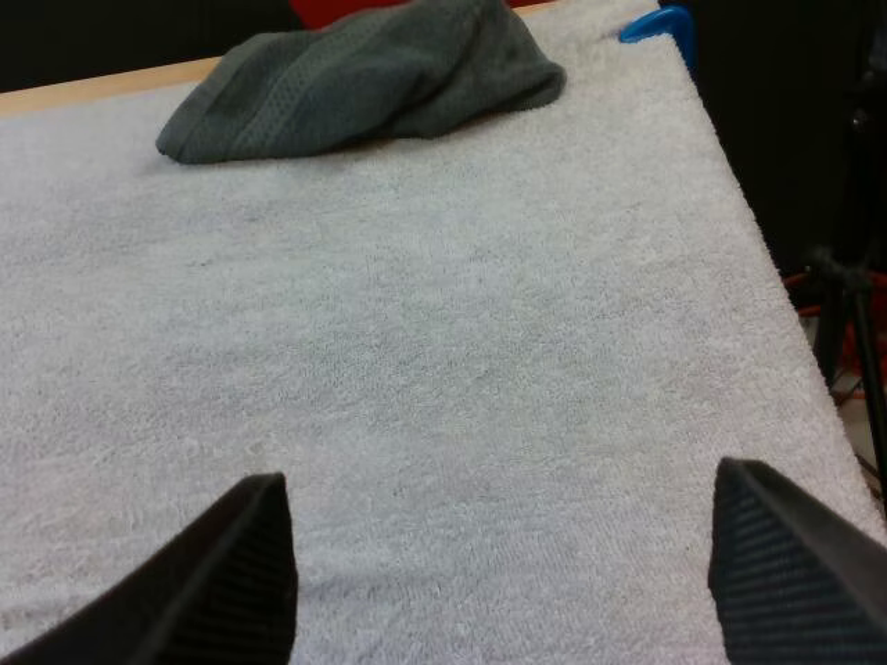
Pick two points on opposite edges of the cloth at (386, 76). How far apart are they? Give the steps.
True span ≈ 26.2 cm
Edge pixels: (166, 124), (535, 45)
Span in the image = √((535 - 166)² + (124 - 45)²) = 377 px
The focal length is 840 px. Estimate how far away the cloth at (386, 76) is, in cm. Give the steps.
Distance = focal length · true span / span in the image = 840 · 26.2 / 377 = 58.4 cm
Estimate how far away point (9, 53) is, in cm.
88.3
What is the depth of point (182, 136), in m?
0.585
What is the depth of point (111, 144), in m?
0.631
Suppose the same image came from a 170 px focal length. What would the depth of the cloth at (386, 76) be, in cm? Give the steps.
Distance = focal length · true span / span in the image = 170 · 26.2 / 377 = 11.8 cm
